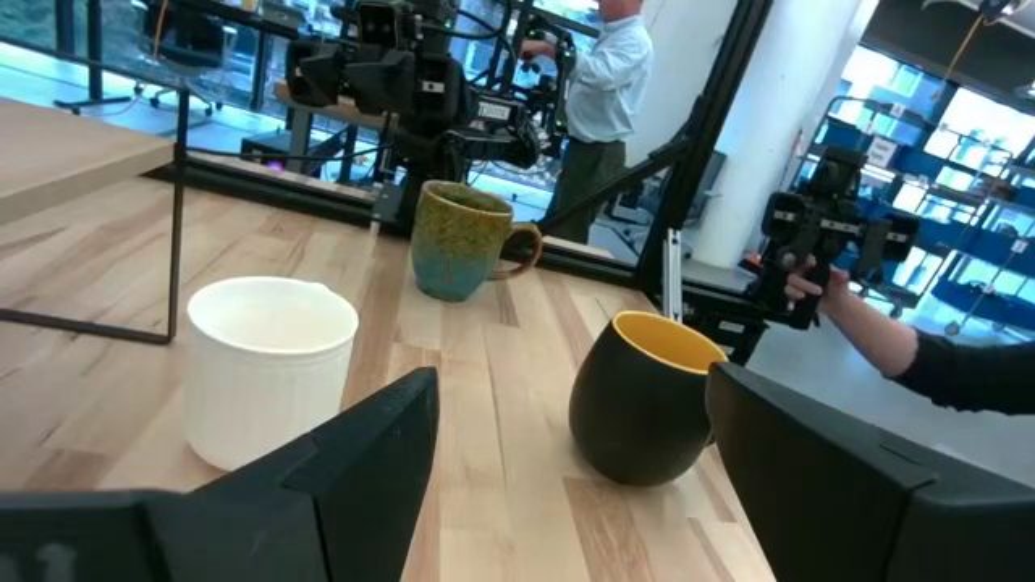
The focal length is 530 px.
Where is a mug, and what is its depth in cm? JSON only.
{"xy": [464, 227], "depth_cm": 54.7}
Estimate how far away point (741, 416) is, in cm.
9.2
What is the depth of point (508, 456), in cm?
38.0
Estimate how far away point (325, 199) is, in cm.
74.7
